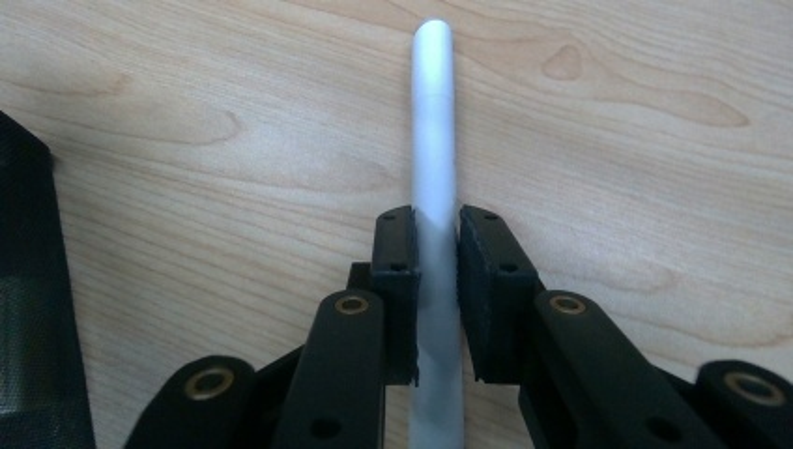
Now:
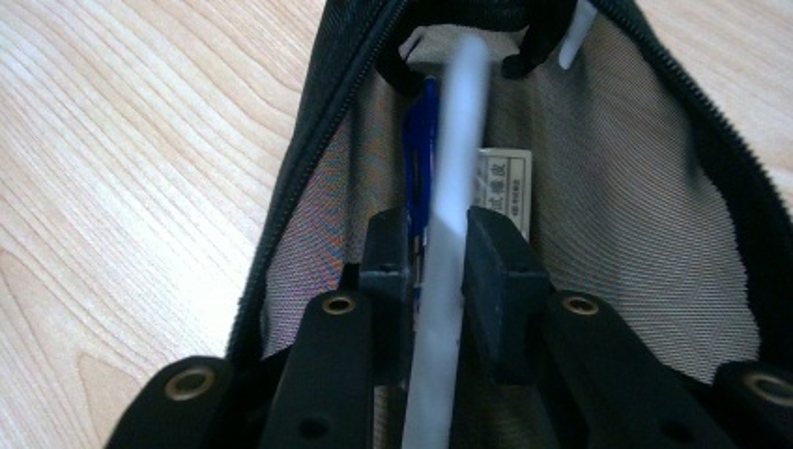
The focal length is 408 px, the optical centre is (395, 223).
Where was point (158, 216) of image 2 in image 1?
out of view
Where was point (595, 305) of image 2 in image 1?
on the gripper
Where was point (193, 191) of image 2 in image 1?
out of view
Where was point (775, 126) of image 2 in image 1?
[335, 146]
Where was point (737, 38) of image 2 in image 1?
[282, 63]
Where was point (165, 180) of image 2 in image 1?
out of view
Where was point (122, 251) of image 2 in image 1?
out of view
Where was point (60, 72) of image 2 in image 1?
out of view
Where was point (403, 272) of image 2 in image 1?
on the gripper
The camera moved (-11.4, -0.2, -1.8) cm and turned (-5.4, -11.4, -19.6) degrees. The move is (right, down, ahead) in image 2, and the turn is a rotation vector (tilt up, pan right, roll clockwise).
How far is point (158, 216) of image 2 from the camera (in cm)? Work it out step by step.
Same point in image 1: out of view, so can't triangulate
Depth ≈ 15.8 cm
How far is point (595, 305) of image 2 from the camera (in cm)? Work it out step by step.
Same point in image 1: it moves with the camera, so can't triangulate
Depth ≈ 7.2 cm
